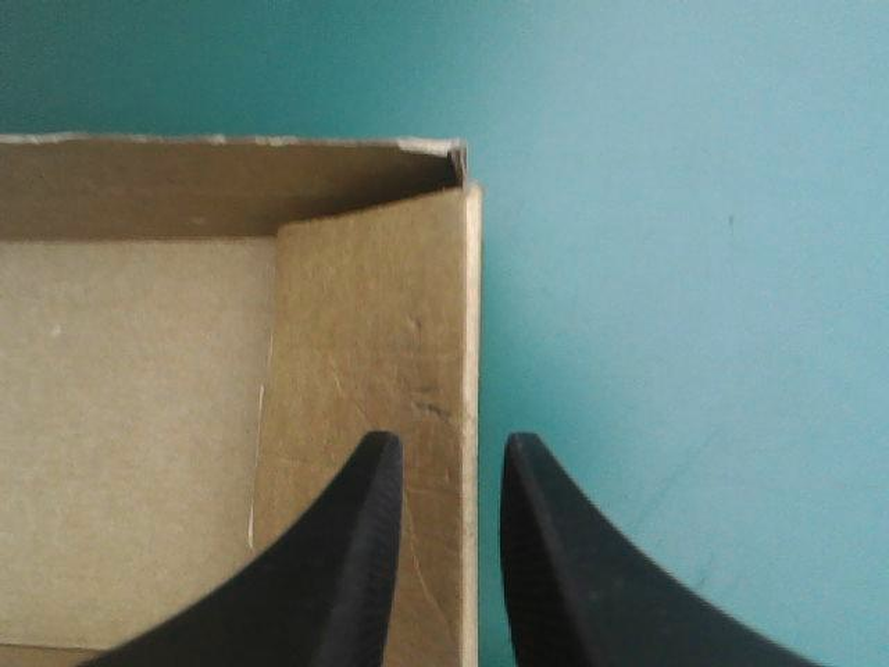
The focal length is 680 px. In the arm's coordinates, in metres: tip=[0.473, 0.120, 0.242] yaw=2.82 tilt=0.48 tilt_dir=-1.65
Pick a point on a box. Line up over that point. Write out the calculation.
Box: pixel (227, 306)
Going straight down, the gripper lands at: (472, 450)
Offset right in the picture ≈ -0.110 m
Offset up in the picture ≈ 0.046 m
Picture right, in the arm's axes = (cos(yaw), sin(yaw)) = (cos(2.82), sin(2.82)) = (-0.949, 0.316)
Picture up, in the arm's axes = (-sin(yaw), cos(yaw)) = (-0.316, -0.949)
Move = offset right × picture right + offset up × picture up = -0.110 × (-0.949, 0.316) + 0.046 × (-0.316, -0.949) = (0.090, -0.078) m
Target = tip + move = (0.473, 0.120) + (0.090, -0.078) = (0.563, 0.042) m
Distance to move = √(0.090² + (-0.078)²) = 0.119 m
Already lined up (within 0.02 m)? 0.119 ≥ 0.02, so no
